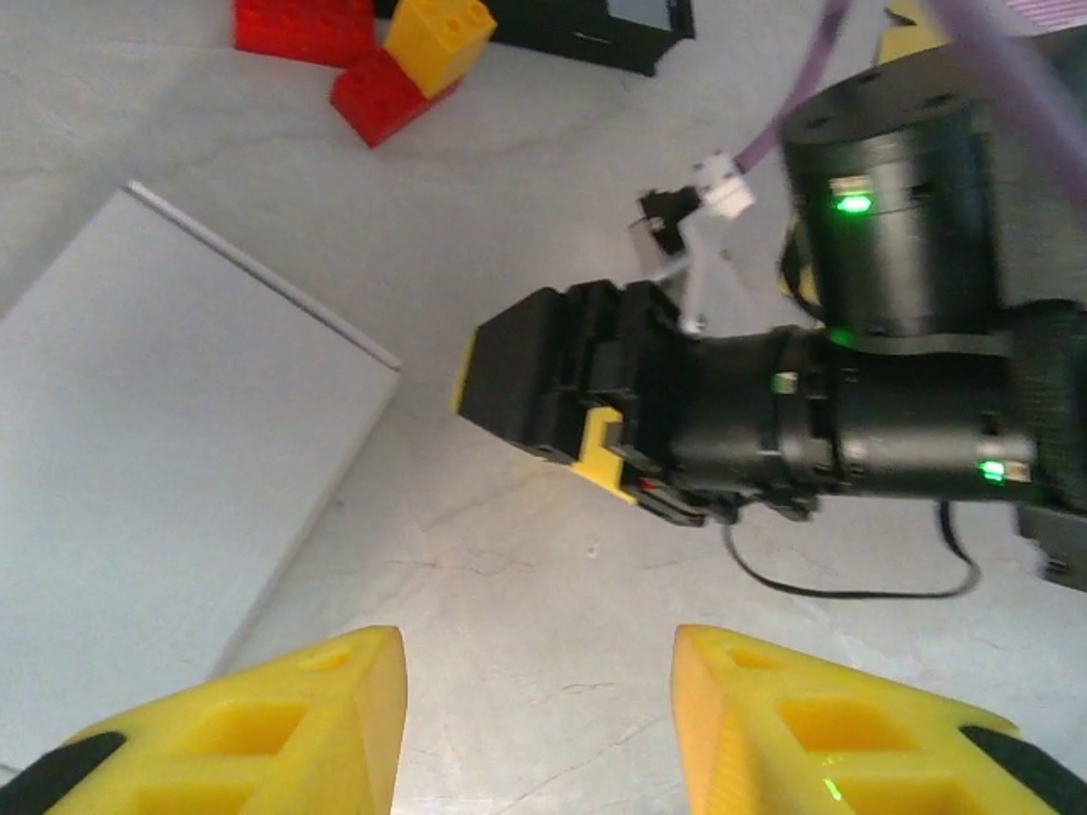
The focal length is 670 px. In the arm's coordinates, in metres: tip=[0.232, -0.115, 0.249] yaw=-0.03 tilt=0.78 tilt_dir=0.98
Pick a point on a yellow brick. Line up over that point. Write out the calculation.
Yellow brick: pixel (435, 41)
Spot straight below the gripper: (293, 576)
Offset right in the picture ≈ 0.039 m
Offset up in the picture ≈ 0.236 m
Picture right, in the arm's axes = (cos(yaw), sin(yaw)) = (cos(-0.03), sin(-0.03)) = (1.000, -0.030)
Picture up, in the arm's axes = (-sin(yaw), cos(yaw)) = (0.030, 1.000)
Move = offset right × picture right + offset up × picture up = 0.039 × (1.000, -0.030) + 0.236 × (0.030, 1.000) = (0.046, 0.235) m
New position = tip + move = (0.232, -0.115) + (0.046, 0.235) = (0.278, 0.120) m
Distance to move = √(0.046² + 0.235²) = 0.239 m
Lined up before moving (within 0.02 m)? 0.239 ≥ 0.02, so no
